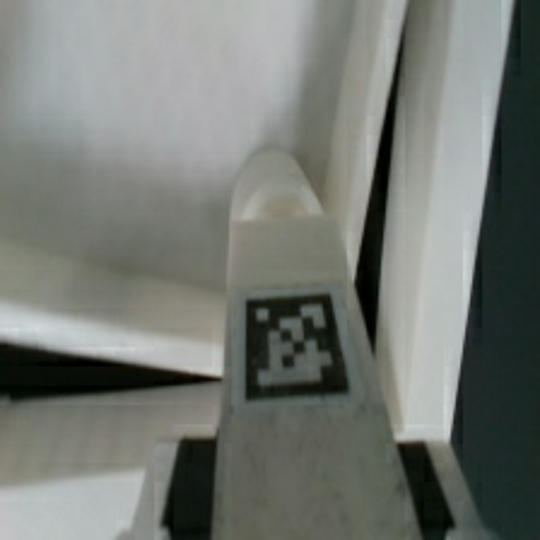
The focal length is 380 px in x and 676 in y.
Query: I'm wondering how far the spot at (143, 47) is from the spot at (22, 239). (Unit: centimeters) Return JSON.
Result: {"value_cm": 5.8}
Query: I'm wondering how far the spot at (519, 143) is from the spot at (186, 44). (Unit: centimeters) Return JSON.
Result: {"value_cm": 13.7}
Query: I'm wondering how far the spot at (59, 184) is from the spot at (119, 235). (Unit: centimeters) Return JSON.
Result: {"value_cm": 2.2}
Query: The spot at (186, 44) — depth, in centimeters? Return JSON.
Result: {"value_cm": 13.1}
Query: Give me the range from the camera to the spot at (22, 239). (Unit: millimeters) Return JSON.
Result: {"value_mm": 136}
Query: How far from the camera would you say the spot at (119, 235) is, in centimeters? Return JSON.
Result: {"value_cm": 14.0}
